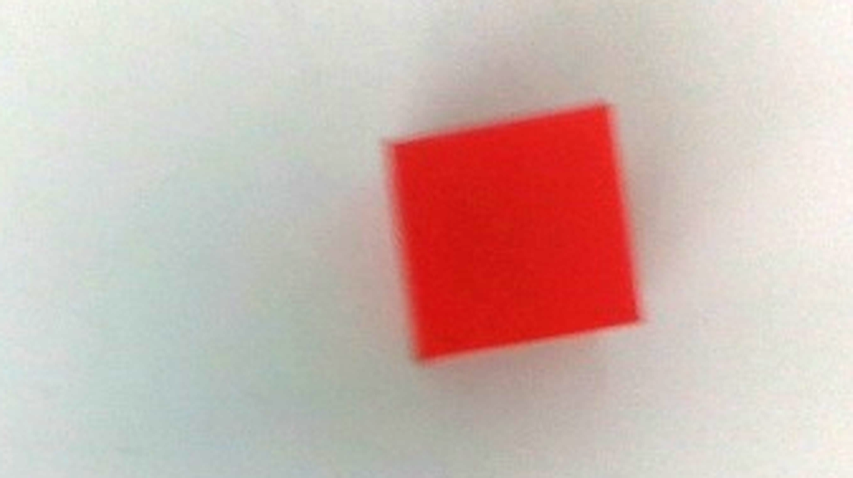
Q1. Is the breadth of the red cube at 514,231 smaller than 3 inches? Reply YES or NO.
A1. YES.

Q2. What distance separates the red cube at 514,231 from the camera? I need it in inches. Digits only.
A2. 9.5

